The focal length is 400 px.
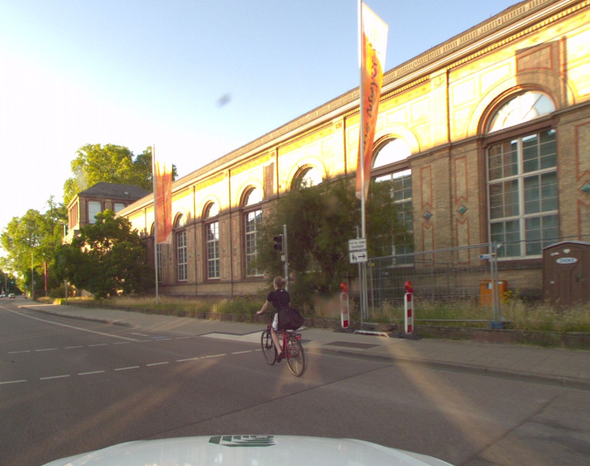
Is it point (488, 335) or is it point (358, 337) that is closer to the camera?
point (488, 335)

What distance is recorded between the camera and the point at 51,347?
997 centimetres

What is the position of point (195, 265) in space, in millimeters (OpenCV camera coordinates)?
(-7953, 2483, 30231)

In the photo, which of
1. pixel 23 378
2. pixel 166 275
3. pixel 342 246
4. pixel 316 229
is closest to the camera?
pixel 23 378

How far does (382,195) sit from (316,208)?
2.18m

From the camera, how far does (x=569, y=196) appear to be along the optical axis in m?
13.9

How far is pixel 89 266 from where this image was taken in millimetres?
33000

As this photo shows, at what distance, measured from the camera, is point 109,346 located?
10007 mm

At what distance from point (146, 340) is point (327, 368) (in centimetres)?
656

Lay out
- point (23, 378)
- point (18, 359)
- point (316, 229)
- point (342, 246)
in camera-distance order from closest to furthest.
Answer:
point (23, 378)
point (18, 359)
point (342, 246)
point (316, 229)

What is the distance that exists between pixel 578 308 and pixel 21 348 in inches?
546

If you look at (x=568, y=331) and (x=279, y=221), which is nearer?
(x=568, y=331)

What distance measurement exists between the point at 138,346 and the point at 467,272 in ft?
39.4

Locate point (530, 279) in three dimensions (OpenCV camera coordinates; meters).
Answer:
(7.57, 1.60, 14.35)

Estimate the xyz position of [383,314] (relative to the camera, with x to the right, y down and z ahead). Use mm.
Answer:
(2575, 2472, 12345)

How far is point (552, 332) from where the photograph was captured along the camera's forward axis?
8978 mm

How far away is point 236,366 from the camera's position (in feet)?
24.7

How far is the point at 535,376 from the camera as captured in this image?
21.8ft

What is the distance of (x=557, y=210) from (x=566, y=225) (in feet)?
2.42

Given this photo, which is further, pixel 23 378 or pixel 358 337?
pixel 358 337

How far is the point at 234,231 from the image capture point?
87.9ft

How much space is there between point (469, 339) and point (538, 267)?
569 cm

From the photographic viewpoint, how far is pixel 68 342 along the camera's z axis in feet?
35.1
